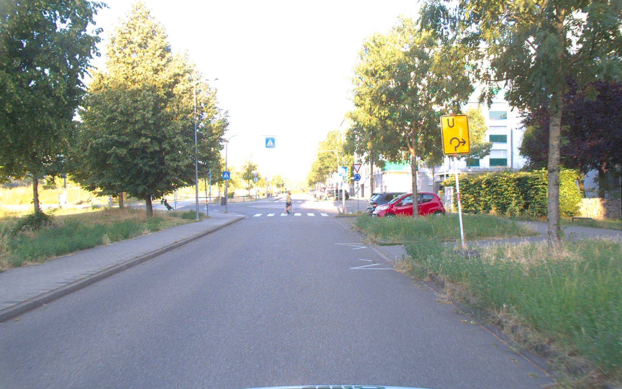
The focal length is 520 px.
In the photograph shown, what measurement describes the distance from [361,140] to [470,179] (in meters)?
8.17

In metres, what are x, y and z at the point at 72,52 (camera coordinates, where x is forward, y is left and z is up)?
(10.86, 5.06, 2.75)

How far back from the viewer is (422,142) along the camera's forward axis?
898 inches

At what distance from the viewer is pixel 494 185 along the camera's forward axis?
2691 centimetres

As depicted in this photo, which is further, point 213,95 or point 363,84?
point 213,95

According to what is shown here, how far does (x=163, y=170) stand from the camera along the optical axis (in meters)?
27.7

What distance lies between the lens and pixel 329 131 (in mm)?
70010

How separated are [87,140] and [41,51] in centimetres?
1743

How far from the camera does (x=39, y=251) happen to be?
11.2 m

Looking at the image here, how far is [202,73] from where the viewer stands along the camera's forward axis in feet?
98.5

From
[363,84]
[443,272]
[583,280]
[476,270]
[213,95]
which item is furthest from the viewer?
[213,95]

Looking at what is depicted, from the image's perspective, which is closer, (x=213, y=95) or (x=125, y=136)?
(x=125, y=136)

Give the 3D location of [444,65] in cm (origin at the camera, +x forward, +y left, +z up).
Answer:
(1086, -267, 249)

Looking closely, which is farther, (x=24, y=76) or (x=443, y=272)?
(x=24, y=76)

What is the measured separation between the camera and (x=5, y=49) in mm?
10145

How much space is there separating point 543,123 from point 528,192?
3.05 meters

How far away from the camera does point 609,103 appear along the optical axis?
2210 cm

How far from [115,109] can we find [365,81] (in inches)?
546

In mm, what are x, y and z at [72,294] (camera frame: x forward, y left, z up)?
(8216, 3821, -1549)

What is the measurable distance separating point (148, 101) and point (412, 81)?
1352 cm

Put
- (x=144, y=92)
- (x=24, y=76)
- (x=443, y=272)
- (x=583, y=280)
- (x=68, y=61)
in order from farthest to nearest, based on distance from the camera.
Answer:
1. (x=144, y=92)
2. (x=68, y=61)
3. (x=24, y=76)
4. (x=443, y=272)
5. (x=583, y=280)

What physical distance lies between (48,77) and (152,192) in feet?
58.4

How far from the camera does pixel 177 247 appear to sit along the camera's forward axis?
617 inches
